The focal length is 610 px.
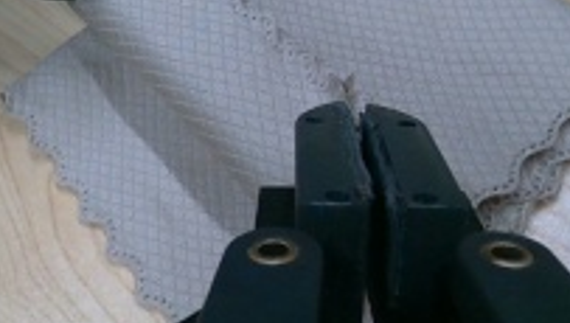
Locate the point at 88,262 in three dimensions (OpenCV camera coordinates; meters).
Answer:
(-0.046, 0.024, 0.147)

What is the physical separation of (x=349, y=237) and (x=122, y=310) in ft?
0.26

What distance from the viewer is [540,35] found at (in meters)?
0.14

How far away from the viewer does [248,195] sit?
135mm

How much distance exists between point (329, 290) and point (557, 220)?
2.81 inches

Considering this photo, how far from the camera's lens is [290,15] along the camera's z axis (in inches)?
6.29

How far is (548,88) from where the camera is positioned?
135 millimetres

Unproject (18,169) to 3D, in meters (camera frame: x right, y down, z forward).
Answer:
(-0.071, 0.002, 0.165)

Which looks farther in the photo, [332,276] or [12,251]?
[12,251]

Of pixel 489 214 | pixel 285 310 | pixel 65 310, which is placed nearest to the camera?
pixel 285 310

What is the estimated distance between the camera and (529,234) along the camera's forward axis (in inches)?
4.93

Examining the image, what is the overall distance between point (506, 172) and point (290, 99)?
46mm

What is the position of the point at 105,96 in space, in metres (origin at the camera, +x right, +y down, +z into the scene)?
(-0.049, -0.018, 0.170)

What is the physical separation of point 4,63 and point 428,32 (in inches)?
5.04

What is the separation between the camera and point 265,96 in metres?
0.12

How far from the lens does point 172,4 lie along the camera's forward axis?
13.9cm

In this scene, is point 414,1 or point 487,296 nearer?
point 487,296

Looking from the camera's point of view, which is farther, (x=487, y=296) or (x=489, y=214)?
(x=489, y=214)

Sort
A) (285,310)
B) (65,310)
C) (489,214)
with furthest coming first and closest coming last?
(65,310), (489,214), (285,310)

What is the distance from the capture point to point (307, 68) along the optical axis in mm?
127

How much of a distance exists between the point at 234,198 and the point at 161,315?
0.03 meters

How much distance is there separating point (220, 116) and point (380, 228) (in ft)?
0.17

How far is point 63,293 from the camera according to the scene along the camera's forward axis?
0.472ft
